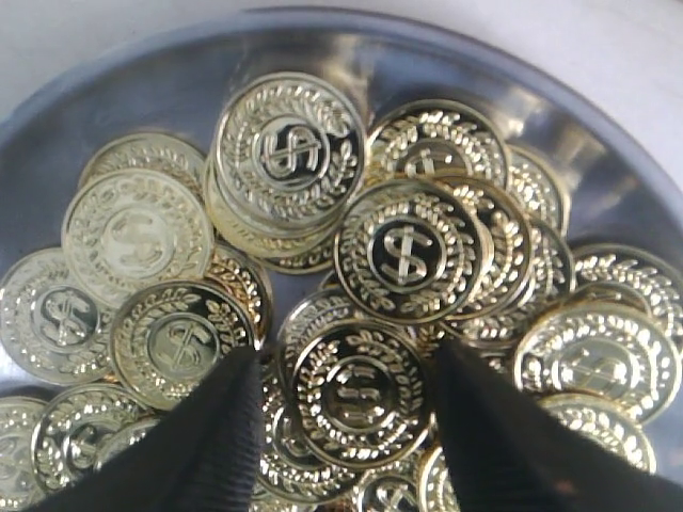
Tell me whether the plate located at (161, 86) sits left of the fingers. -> Yes.
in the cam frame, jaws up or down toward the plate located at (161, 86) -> up
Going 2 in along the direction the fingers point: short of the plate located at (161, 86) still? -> No.
